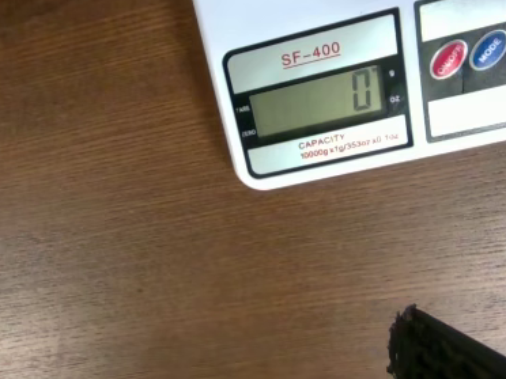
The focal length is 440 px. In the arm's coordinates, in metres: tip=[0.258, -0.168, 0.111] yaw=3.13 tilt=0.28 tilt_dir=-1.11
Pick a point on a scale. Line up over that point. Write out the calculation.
Scale: pixel (411, 44)
Spot straight below the gripper: (223, 192)
Gap right in the image ≈ 0.072 m
Gap up in the image ≈ 0.068 m
Image right, in the arm's axes = (cos(yaw), sin(yaw)) = (cos(3.13), sin(3.13)) = (-1.000, 0.012)
Image up, in the arm's axes = (-sin(yaw), cos(yaw)) = (-0.012, -1.000)
Move = gap right × image right + gap up × image up = 0.072 × (-1.000, 0.012) + 0.068 × (-0.012, -1.000) = (-0.073, -0.067) m
New position = tip + move = (0.258, -0.168) + (-0.073, -0.067) = (0.185, -0.235) m
Distance to move = √((-0.073)² + (-0.067)²) = 0.099 m
Lined up before the move (within 0.02 m)? 0.099 ≥ 0.02, so no
